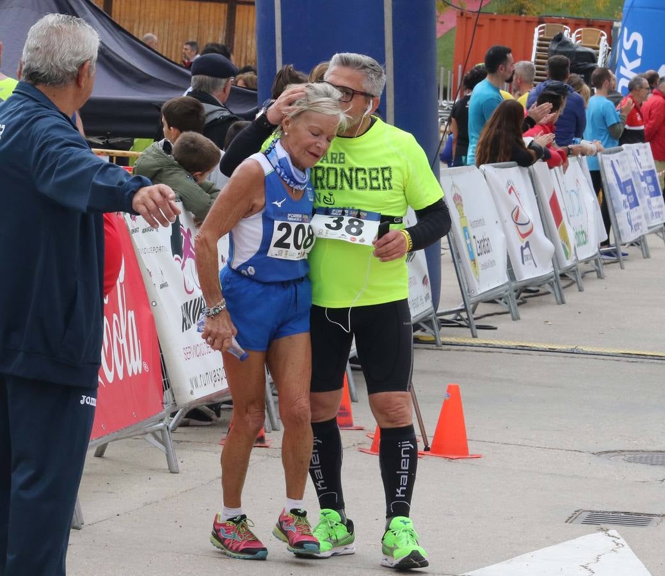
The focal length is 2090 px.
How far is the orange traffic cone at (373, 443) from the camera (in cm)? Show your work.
Edge pixels: (378, 426), (359, 451)
Real size ≈ 16.7 cm
Size in pixels = √((378 − 359)² + (451 − 426)²) = 31 px
Distance = focal length × real size / size in pixels = 2090 × 16.7 / 31 = 1125.9 cm
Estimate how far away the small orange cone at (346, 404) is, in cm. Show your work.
Edge pixels: (345, 374), (362, 430)
Real size ≈ 34.1 cm
Size in pixels = √((362 − 345)² + (430 − 374)²) = 59 px
Distance = focal length × real size / size in pixels = 2090 × 34.1 / 59 = 1207.9 cm
